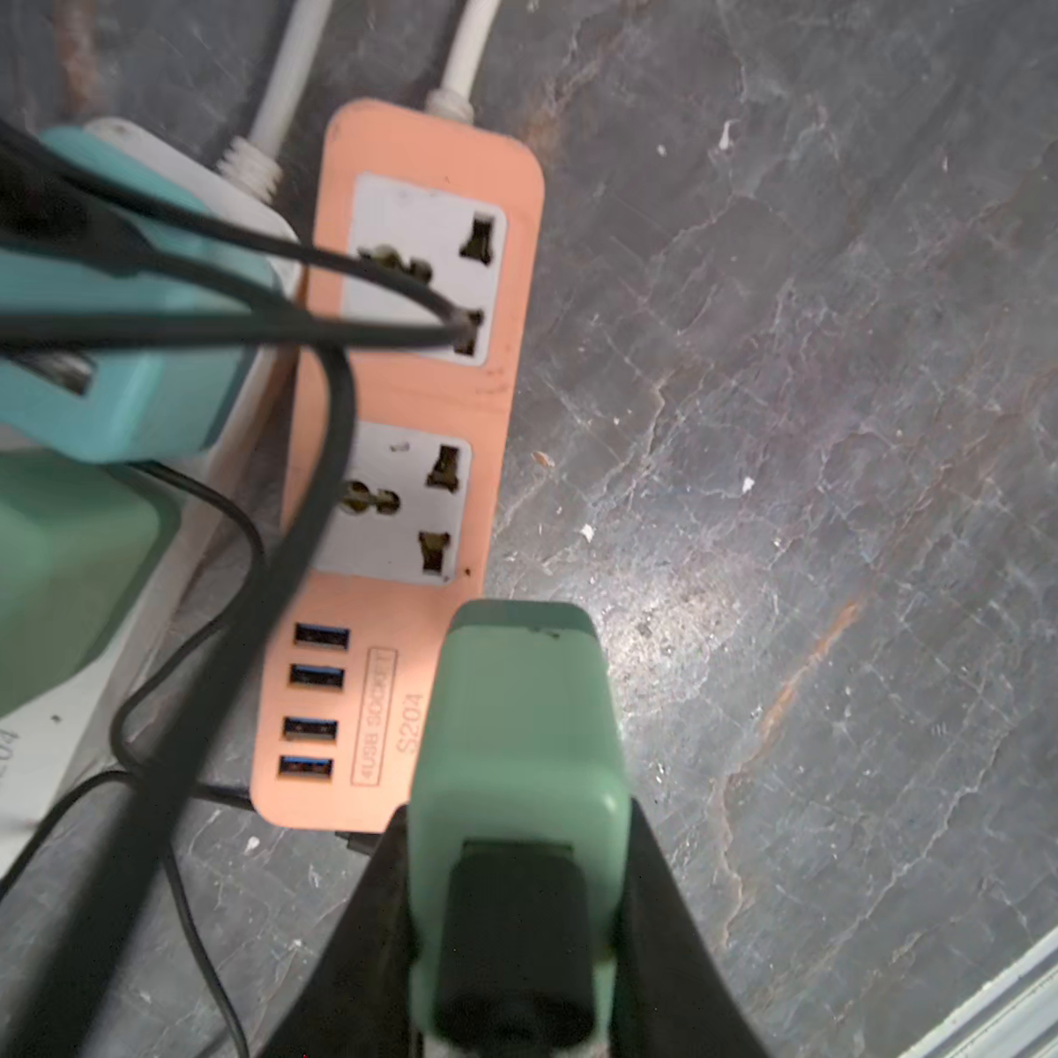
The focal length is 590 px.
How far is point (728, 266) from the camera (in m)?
0.174
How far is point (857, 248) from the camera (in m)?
0.180
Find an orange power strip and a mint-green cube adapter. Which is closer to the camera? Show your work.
Orange power strip: at (430, 196), depth ≈ 12.9 cm
Mint-green cube adapter: at (518, 780), depth ≈ 7.0 cm
Compare the depths: 7.0 < 12.9
Closer: mint-green cube adapter
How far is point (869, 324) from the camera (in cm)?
18.4
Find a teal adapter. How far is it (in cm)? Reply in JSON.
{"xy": [130, 406], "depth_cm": 8.5}
